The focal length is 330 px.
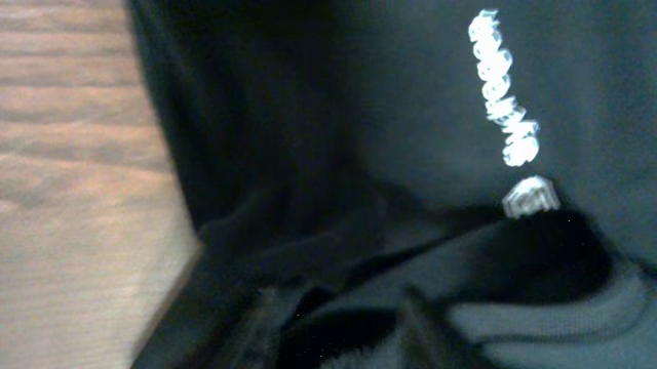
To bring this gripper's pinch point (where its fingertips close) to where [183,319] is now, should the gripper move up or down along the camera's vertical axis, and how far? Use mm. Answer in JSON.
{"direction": "down", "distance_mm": 20}

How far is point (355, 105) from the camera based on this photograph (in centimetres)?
13.1

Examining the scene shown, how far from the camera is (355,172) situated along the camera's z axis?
134 millimetres

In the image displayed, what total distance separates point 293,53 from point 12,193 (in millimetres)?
118

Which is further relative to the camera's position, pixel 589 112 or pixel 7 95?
pixel 589 112

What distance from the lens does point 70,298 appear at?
5.11 inches

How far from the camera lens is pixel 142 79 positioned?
0.126m

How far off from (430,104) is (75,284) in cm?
15.8

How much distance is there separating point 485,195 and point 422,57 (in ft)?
0.203

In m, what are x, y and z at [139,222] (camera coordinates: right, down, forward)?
(-0.076, 0.015, 0.130)

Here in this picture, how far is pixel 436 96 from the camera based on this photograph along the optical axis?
134 millimetres

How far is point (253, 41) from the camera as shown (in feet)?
0.403

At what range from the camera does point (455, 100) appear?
135 millimetres

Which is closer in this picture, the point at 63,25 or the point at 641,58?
the point at 63,25

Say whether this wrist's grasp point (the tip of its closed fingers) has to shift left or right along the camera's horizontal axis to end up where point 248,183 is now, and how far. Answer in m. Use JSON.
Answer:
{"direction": "left", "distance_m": 0.031}

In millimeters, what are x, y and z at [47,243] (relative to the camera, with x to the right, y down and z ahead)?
(-109, 23, 127)

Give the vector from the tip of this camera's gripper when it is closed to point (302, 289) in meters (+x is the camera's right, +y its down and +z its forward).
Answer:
(-0.010, 0.007, 0.035)

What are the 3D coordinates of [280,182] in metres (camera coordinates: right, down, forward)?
(-0.020, -0.001, 0.130)

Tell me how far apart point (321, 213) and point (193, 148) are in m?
0.055

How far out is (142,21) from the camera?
122 millimetres

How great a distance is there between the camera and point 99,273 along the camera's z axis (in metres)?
0.130

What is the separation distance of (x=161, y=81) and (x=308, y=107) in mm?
55

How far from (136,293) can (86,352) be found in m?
0.031

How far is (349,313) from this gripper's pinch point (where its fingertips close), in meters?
0.033

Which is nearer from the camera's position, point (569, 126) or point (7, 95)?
point (7, 95)
